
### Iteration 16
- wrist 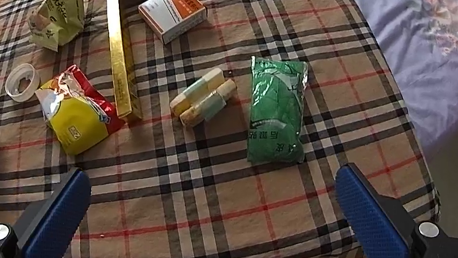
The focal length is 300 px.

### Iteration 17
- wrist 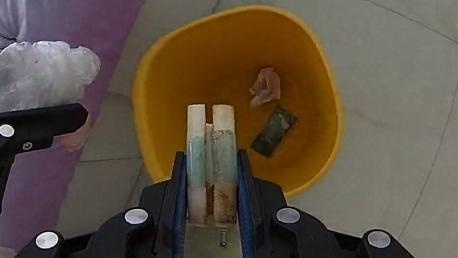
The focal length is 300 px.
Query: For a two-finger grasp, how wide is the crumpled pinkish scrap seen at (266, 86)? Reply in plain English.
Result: About 51 millimeters, judging by the image.
